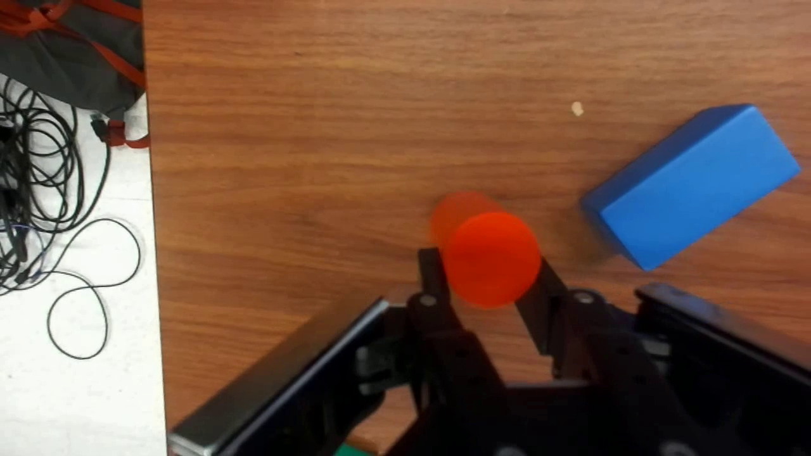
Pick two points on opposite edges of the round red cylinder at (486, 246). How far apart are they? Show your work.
Actual size: about 3.0 cm
Opposite edges: (442, 263), (531, 230)
Size in the image = sqrt((531 - 442)^2 + (263 - 230)^2) = 95 px
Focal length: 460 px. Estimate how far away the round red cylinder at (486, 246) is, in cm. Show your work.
Distance from the camera = focal length * actual size / size in the image = 460 * 3.0 / 95 = 14.5 cm
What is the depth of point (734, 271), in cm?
18.9
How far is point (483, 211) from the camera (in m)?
0.15
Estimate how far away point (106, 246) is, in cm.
109.4
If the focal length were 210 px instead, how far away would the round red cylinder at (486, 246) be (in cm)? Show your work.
Distance from the camera = focal length * actual size / size in the image = 210 * 3.0 / 95 = 6.6 cm
